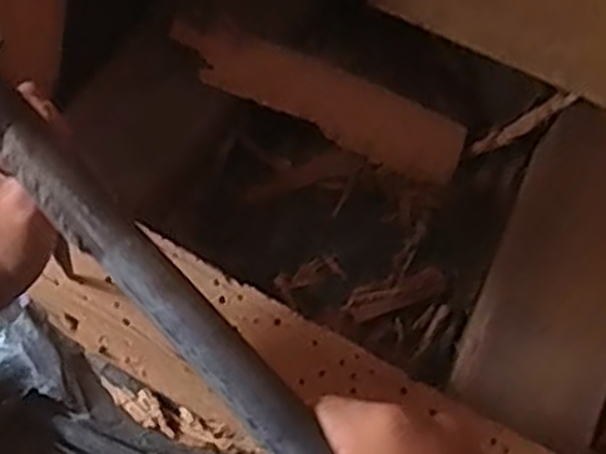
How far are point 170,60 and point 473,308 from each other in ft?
1.16

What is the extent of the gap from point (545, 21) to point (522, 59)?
53 mm

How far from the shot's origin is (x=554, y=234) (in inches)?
30.49

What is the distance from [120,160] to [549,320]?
1.307 feet

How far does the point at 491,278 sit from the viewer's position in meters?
0.79

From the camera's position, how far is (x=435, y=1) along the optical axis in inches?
30.55

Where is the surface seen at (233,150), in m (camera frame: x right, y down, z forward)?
(-0.068, -0.072, 0.811)

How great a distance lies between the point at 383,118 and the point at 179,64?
20.0 cm

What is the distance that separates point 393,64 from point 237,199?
221 mm

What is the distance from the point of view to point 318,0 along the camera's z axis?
32.31 inches

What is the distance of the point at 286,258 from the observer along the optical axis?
2.614ft

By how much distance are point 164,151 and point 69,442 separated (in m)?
0.27

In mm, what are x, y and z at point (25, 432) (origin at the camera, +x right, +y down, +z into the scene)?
(-239, 177, 699)

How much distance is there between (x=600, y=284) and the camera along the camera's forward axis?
749 mm

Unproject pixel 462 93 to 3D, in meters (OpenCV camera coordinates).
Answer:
(0.158, -0.134, 0.890)

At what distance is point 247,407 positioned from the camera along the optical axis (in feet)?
1.07

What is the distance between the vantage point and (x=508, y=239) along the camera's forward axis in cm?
80.4

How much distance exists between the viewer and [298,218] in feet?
2.64
